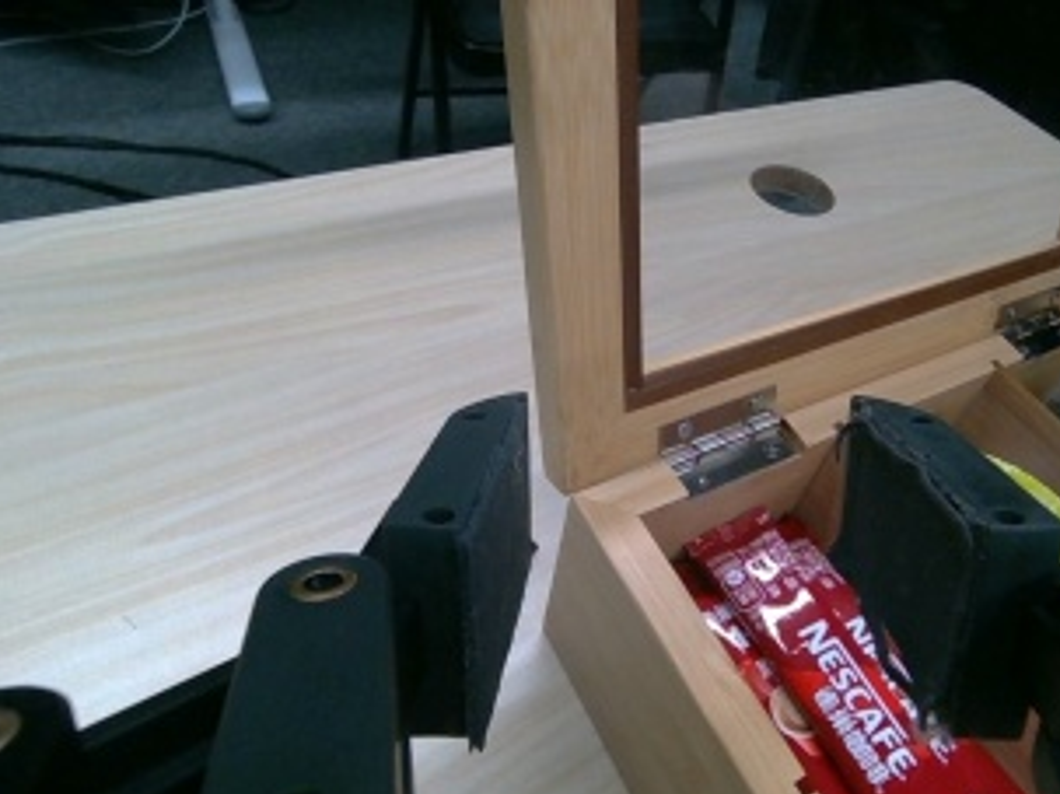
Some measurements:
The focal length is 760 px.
Query: open gripper how much for the hinge located at <725, 442>? Tell me briefly.
Result: 17 mm wide.
